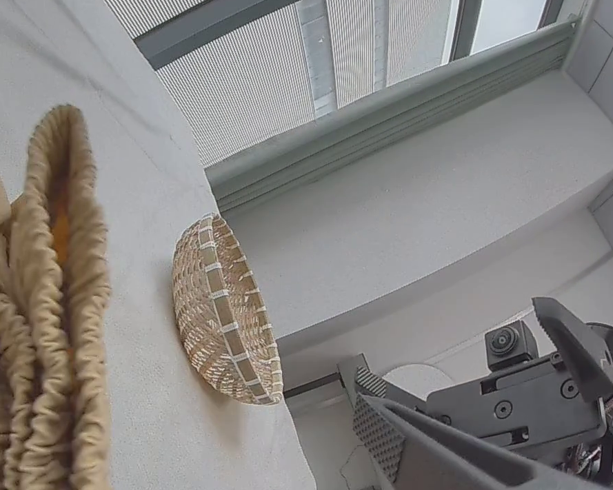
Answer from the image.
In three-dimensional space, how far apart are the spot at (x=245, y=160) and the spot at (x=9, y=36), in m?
about 1.47 m

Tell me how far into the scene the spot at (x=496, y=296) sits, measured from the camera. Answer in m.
about 2.38 m

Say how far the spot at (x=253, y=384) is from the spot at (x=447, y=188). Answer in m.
about 1.93 m

